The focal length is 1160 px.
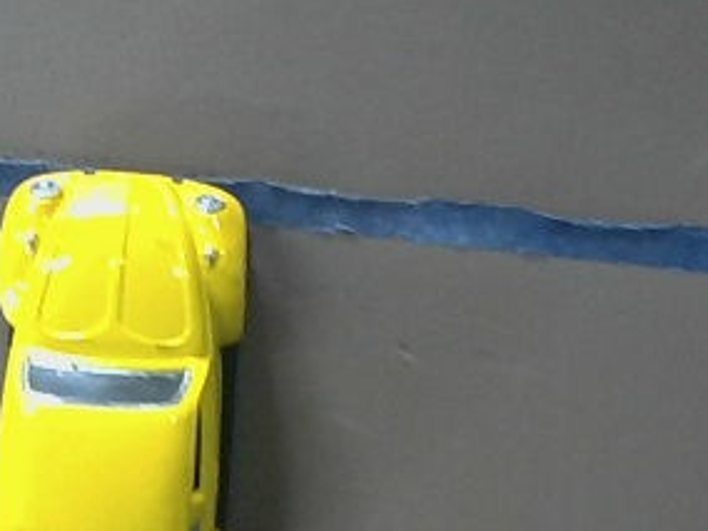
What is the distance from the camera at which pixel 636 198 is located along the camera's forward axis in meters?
0.249

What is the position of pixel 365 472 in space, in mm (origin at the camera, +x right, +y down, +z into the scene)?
(2, 44, 249)

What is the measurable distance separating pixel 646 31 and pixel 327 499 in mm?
121

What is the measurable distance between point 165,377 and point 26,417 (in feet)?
0.083

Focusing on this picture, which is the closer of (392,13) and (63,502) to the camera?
(63,502)

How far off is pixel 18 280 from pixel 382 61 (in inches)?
3.40

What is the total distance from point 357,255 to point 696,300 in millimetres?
74

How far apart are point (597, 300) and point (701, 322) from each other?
0.078ft

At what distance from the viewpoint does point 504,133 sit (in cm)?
24.5

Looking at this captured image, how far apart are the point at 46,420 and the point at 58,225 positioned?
0.037 m

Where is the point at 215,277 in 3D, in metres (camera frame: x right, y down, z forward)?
(-0.026, 0.002, 0.220)

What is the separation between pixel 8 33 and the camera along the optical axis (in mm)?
236

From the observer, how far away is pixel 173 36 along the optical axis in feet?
0.782

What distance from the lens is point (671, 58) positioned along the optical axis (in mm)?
247

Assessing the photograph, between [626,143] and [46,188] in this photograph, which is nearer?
[46,188]

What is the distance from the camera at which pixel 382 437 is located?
0.248 metres

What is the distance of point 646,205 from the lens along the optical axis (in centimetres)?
24.9

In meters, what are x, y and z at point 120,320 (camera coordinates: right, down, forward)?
(-0.043, 0.010, 0.213)

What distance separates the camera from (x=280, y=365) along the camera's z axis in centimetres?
24.5

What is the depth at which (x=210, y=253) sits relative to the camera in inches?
8.63

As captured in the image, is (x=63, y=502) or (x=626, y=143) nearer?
(x=63, y=502)
